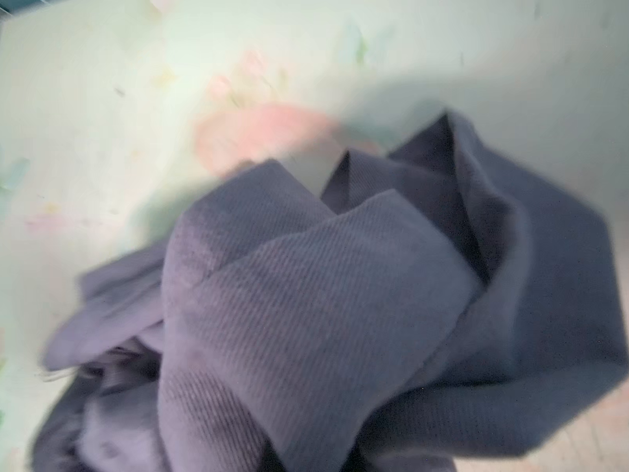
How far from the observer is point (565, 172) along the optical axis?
0.163 meters

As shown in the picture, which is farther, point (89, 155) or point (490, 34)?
point (89, 155)

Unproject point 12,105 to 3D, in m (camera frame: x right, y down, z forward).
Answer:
(-0.410, -0.166, 0.340)

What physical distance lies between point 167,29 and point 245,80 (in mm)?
120

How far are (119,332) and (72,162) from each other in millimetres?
251

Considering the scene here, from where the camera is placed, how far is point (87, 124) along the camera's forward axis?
29.2cm

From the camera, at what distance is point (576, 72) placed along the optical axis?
0.547 ft

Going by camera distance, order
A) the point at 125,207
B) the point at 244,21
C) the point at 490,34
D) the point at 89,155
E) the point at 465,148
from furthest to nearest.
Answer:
1. the point at 89,155
2. the point at 125,207
3. the point at 244,21
4. the point at 490,34
5. the point at 465,148

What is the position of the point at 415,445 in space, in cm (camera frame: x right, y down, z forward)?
(2.6, 5.1, 6.9)

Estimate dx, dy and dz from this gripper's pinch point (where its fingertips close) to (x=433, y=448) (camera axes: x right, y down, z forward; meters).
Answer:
(0.034, -0.003, -0.027)

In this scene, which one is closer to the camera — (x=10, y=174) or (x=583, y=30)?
(x=583, y=30)

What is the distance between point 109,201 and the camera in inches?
10.64

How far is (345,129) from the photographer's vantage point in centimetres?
20.2

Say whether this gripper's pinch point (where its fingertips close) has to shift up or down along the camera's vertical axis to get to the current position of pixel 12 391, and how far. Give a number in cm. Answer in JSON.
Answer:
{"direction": "down", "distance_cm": 11.5}

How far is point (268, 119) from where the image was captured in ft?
0.730

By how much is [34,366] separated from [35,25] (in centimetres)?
40.9

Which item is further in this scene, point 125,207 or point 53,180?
point 53,180

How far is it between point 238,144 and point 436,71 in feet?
0.523

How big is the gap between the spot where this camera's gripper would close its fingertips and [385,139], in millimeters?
162

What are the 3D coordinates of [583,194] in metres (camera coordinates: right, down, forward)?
(0.153, -0.022, 0.159)

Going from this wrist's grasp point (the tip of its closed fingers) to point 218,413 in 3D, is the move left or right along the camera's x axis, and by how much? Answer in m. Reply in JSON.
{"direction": "left", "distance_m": 0.022}

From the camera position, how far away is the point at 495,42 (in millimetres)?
180

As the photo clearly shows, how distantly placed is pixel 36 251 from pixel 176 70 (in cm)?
26.1

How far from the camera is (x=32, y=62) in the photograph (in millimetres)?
335

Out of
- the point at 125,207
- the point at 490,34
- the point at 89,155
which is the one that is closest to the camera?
the point at 490,34

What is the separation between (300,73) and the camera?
218 mm

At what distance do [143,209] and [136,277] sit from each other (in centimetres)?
10.3
